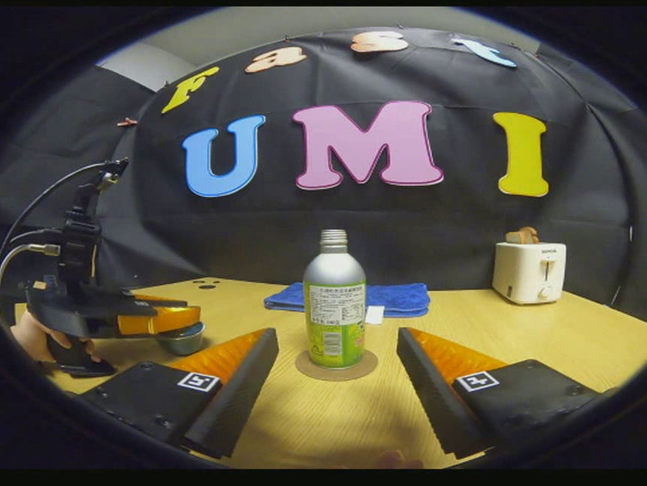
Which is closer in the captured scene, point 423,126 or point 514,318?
point 514,318

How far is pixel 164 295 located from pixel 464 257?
0.808 m

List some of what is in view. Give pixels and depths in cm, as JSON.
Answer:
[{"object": "bottle", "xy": [334, 298], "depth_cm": 23.3}, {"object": "white toaster", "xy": [528, 270], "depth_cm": 32.8}, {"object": "coaster", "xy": [338, 373], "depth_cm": 23.2}, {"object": "desk", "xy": [532, 329], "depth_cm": 24.0}, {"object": "cup", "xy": [183, 338], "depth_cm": 23.2}]

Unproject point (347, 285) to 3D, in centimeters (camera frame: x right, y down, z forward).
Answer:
(2.4, 4.8, 23.4)

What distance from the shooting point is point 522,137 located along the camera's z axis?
39.4cm

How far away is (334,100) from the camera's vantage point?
54.7cm

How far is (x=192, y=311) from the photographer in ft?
0.873

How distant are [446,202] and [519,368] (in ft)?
1.745

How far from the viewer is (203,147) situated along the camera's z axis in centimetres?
63.5

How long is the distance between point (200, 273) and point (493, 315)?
0.799 meters

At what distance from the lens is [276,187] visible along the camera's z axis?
24.82 inches

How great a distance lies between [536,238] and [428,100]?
468 millimetres

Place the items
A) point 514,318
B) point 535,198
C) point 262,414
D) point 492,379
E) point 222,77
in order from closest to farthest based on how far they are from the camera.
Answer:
point 492,379
point 262,414
point 514,318
point 535,198
point 222,77

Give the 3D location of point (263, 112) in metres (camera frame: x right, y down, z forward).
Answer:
(-0.182, -0.434, 0.591)

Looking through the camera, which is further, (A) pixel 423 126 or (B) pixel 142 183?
(B) pixel 142 183

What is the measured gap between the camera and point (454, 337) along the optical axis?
0.288 m

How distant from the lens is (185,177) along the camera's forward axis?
655mm

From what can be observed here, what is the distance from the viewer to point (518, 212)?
1.486 ft
